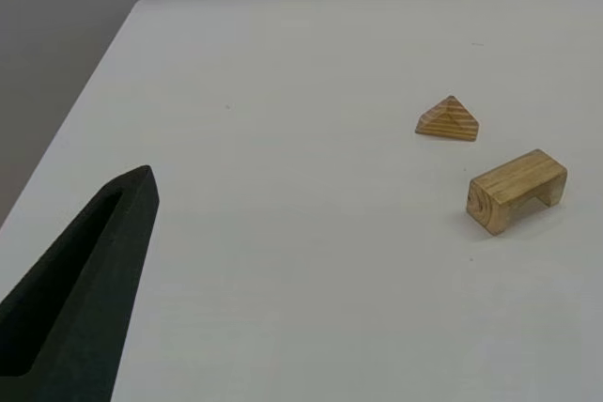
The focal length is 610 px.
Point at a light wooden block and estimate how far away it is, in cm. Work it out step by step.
Location: (531, 178)
Opposite edges: (469, 214), (562, 166)
Span in the image = sqrt((562 - 469)^2 + (214 - 166)^2) = 105 px
Real span: about 6.8 cm
Distance from the camera = focal length * real span / span in the image = 610 * 6.8 / 105 = 39.5 cm
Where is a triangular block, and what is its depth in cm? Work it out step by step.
Location: (447, 122)
Opposite edges: (424, 113), (476, 121)
Span in the image = sqrt((476 - 424)^2 + (121 - 113)^2) = 53 px
Real span: about 4.1 cm
Distance from the camera = focal length * real span / span in the image = 610 * 4.1 / 53 = 47.2 cm
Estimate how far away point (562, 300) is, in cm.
35.8
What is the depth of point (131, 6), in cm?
71.7
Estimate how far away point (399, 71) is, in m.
0.554
